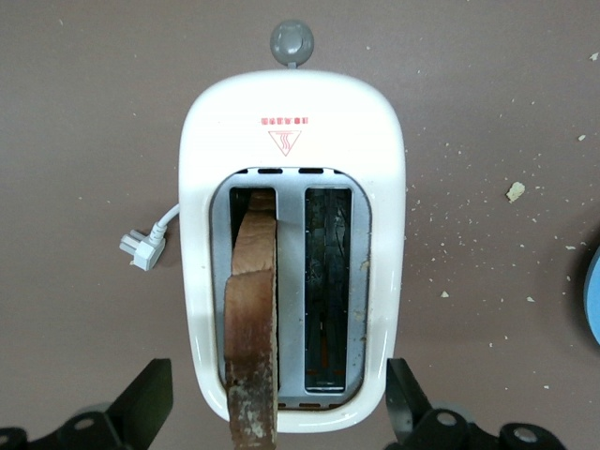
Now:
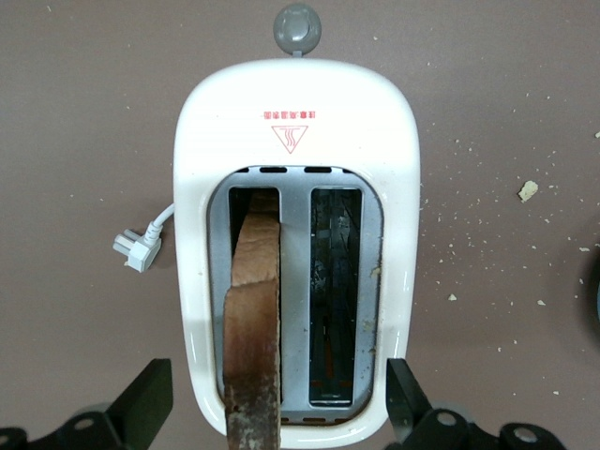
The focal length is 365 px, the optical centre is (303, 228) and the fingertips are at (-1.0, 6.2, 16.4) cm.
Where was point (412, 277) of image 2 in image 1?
[399, 270]
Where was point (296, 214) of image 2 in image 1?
[291, 211]
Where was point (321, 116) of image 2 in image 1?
[313, 122]
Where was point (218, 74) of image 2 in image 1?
[221, 84]
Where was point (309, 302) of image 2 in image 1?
[304, 294]
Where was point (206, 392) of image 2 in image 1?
[209, 380]
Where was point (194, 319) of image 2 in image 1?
[197, 313]
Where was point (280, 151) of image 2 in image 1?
[276, 154]
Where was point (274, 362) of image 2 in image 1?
[269, 341]
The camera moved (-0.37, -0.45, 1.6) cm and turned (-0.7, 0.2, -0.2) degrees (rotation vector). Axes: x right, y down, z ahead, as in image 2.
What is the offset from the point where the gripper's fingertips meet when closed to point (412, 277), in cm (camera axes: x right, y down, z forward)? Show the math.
Match in image 1: (399, 270)
Lens distortion: small
With the camera's turn undone = (399, 270) rotated by (0.7, -0.2, 0.2) degrees = (397, 266)
Parallax in x = 397 - 412 = -15 px
Pixels from centre = 397 - 303 = 94 px
Depth = (focal length * move right - pixels from centre * move ahead) / parallax = (365 * (-0.37) - 94 * 1.6) / (-15) = (-135.05 - 150.4) / (-15) = -285.45 / (-15) = 19.0 cm
Right of the camera = (x - centre x) * depth / focal length = (412 - 303) * 19.0 / 365 = 5.7 cm
Down from the camera = (y - centre y) * depth / focal length = (277 - 228) * 19.0 / 365 = 2.6 cm
From the fingertips = (right, down, depth) - fingertips = (5.7, 2.6, 19.0) - (-1.0, 6.2, 16.4) = (6.7, -3.6, 2.6) cm
If I closed now, would that point be between the fingertips? no
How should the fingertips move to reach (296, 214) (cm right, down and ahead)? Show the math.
Match in image 1: (291, 211)
Lens distortion: small
With the camera's turn undone = (291, 211) rotated by (0.7, -0.2, 0.2) degrees = (290, 206)
Parallax in y = 206 - 214 = -8 px, too small to triangulate
Depth by eye ~ 18.6 cm
Right of the camera = (x - centre x) * depth / focal length = (296 - 303) * 18.6 / 365 = -0.4 cm
Down from the camera = (y - centre y) * depth / focal length = (214 - 228) * 18.6 / 365 = -0.7 cm
From the fingertips = (right, down, depth) - fingertips = (-0.4, -0.7, 18.6) - (-1.0, 6.2, 16.4) = (0.6, -6.9, 2.2) cm
If I closed now, would that point be between the fingertips? no
